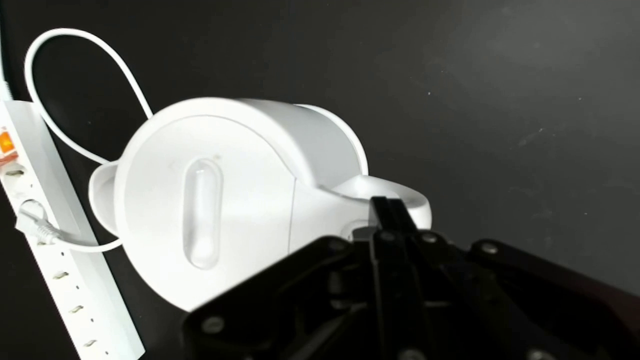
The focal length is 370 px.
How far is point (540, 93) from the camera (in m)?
0.31
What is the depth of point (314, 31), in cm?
34.5
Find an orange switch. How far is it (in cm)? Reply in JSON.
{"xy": [6, 142], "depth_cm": 40.0}
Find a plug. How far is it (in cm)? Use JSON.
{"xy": [32, 223], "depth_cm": 38.7}
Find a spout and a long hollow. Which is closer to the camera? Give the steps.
Spout: pixel (103, 199), depth: about 21.6 cm
Long hollow: pixel (202, 220), depth: about 19.6 cm
Comparison: 19.6 < 21.6
Closer to the camera: long hollow
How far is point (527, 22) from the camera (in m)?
0.31
